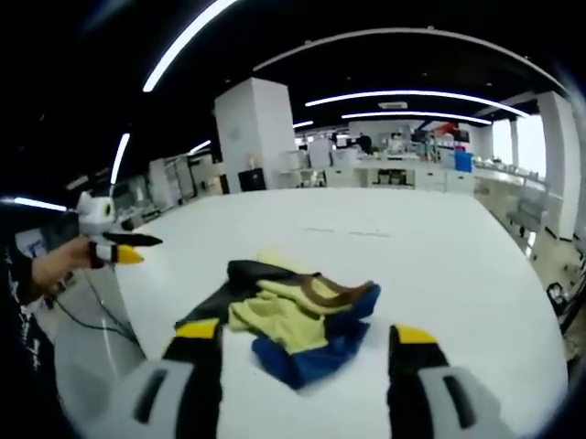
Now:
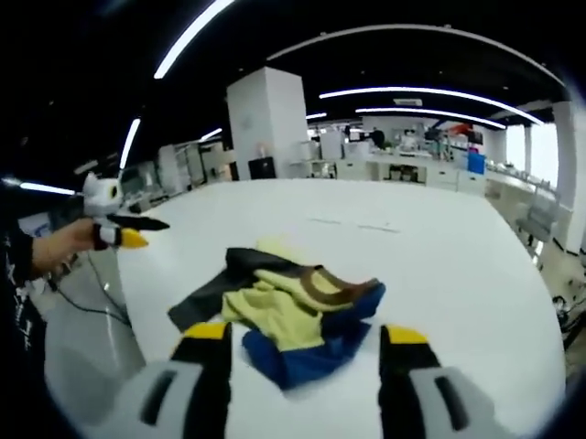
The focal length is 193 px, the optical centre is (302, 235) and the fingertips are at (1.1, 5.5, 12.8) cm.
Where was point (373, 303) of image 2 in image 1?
[370, 303]
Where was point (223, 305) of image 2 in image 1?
[230, 316]
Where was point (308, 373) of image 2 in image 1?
[315, 372]
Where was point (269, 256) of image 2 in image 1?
[270, 267]
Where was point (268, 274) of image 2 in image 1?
[270, 284]
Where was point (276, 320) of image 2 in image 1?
[282, 326]
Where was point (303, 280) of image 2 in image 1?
[304, 287]
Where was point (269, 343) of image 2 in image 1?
[278, 347]
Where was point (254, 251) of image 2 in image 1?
[255, 263]
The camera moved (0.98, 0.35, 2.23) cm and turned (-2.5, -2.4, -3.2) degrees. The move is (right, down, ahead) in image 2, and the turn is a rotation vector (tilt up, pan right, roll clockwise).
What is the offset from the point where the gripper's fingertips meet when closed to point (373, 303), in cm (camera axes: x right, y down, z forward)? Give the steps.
In image 1: (370, 303)
Lens distortion: small
Without the rotation = (370, 303) rotated by (2.5, 2.4, 3.2) degrees = (374, 299)
Disparity in y = 299 − 303 = -4 px, too small to triangulate
Depth ≈ 21.4 cm
Right of the camera ≈ 8.6 cm
Down from the camera ≈ 8.3 cm
Offset = (right, down, depth) − fingertips = (8.6, 8.3, 21.4) − (1.1, 5.5, 12.8) = (7.5, 2.8, 8.6) cm
Between the fingers? no
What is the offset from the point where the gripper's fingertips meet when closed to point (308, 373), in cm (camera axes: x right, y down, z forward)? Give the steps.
In image 1: (315, 372)
Lens distortion: large, but it mostly cancels out here
Without the rotation = (315, 372) rotated by (2.5, 2.4, 3.2) degrees = (315, 361)
Disparity in y = 361 − 373 = -12 px
Pixels from centre = 361 − 235 = 126 px
Depth = (focal length × move down − pixels from centre × move ahead) / disparity = (193 × 0.35 − 126 × 2.23) / (-12) = (67.55 − 280.98) / (-12) = -213.43 / (-12) = 17.8 cm
Right of the camera ≈ 0.7 cm
Down from the camera ≈ 15.8 cm
Offset = (right, down, depth) − fingertips = (0.7, 15.8, 17.8) − (1.1, 5.5, 12.8) = (-0.4, 10.3, 5.0) cm
Between the fingers? no
